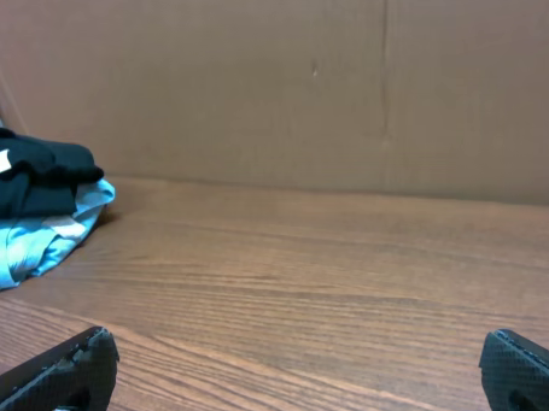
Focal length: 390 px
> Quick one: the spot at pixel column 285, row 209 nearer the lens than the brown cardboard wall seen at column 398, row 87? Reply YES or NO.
NO.
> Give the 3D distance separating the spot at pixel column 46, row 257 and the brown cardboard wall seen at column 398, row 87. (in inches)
20.8 inches.
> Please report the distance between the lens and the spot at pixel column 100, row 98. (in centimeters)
77.1 centimeters.
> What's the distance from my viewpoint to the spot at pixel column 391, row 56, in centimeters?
52.0 centimeters.
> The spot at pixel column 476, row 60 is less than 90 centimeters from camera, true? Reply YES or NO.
YES.
